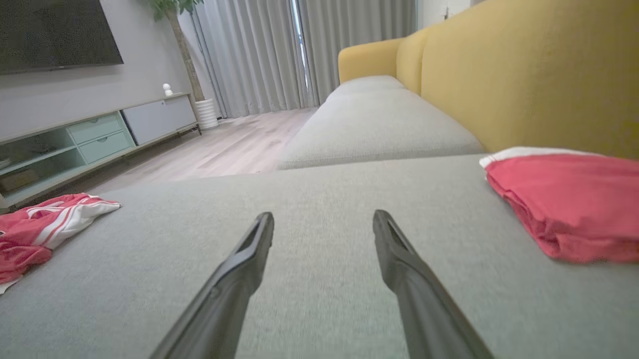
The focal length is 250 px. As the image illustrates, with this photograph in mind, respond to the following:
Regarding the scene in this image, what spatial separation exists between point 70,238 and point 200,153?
6.632 ft

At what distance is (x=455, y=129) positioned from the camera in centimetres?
65.6

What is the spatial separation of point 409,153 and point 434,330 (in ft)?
1.93

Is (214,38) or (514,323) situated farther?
(214,38)

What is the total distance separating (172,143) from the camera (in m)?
2.83

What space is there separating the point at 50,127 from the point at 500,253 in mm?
2426

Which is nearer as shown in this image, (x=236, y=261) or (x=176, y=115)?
(x=236, y=261)

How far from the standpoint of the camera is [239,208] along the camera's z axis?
35.3cm

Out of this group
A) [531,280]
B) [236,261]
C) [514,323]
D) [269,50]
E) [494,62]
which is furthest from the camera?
[269,50]

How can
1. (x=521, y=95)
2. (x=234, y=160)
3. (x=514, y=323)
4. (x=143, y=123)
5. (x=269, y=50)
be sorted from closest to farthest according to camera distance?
(x=514, y=323) < (x=521, y=95) < (x=234, y=160) < (x=143, y=123) < (x=269, y=50)

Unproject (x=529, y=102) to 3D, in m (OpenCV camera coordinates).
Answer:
(0.433, -0.199, 0.490)

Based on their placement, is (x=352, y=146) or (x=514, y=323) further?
(x=352, y=146)

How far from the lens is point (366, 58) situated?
248.6 cm

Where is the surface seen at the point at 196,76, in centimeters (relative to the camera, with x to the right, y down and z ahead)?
(-165.5, -165.7, 326.9)

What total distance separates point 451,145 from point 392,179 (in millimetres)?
322

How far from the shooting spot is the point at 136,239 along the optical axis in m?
0.33

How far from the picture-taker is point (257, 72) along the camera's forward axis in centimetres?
354.9

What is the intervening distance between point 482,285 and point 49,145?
8.384 feet

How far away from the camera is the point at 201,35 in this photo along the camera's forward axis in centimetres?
340.6

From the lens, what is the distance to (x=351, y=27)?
10.227 ft

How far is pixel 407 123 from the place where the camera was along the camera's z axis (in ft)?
2.31

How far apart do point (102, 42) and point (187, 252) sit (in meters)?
2.93

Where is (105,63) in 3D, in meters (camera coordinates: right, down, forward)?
(-1.926, -1.227, 2.117)
